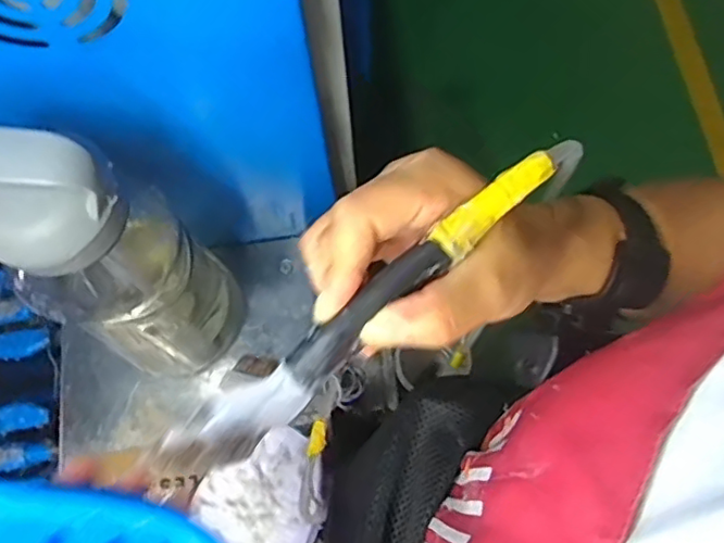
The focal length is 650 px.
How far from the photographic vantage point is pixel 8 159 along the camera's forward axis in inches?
12.49

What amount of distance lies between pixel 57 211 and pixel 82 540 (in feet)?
0.564

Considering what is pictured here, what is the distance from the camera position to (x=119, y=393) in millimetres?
595

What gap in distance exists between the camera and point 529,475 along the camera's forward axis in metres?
0.281

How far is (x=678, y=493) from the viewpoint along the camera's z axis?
0.752 feet

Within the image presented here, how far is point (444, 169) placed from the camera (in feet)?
0.786

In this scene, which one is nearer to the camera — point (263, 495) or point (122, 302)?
point (122, 302)

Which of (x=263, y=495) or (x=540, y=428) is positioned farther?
(x=263, y=495)

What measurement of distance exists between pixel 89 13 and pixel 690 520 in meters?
0.344

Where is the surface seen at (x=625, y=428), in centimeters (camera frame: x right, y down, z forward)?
(10.6, 6.3, 26.1)

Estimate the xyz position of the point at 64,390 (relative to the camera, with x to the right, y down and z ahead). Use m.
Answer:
(-0.271, 0.109, 0.592)

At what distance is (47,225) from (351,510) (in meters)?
0.281

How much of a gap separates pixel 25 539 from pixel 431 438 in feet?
0.823

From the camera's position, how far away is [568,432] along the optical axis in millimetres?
279

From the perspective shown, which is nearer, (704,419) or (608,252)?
(704,419)

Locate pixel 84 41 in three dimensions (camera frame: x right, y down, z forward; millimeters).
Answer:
(-147, -122, 344)

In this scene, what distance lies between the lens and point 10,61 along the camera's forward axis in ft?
1.139

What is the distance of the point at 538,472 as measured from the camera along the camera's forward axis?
0.912 ft

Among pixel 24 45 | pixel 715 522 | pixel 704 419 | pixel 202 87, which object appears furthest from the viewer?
pixel 202 87

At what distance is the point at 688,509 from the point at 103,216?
30.7 cm

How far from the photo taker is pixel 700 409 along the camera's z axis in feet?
0.801

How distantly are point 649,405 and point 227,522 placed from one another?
37.8 cm

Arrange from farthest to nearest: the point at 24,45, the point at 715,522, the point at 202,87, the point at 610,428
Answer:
the point at 202,87
the point at 24,45
the point at 610,428
the point at 715,522
